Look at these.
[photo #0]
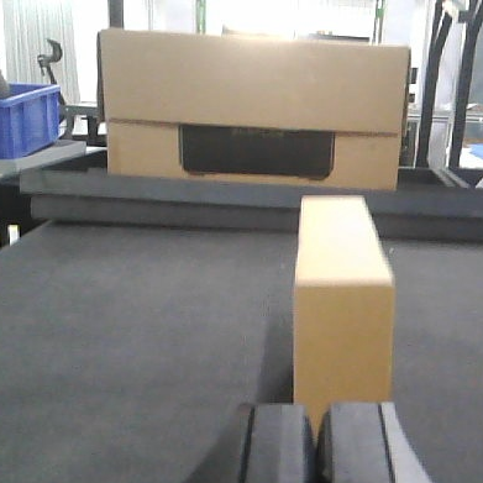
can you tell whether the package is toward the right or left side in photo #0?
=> right
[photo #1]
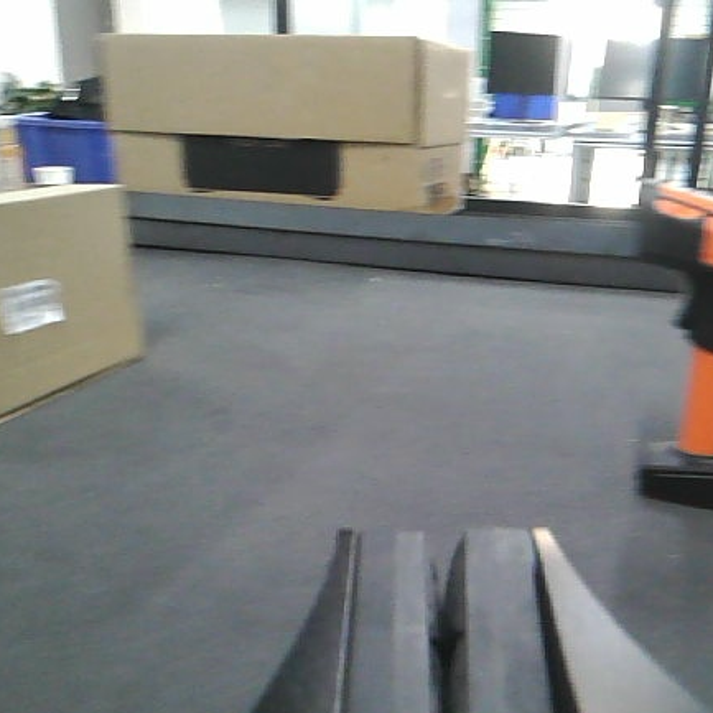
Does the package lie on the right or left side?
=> left
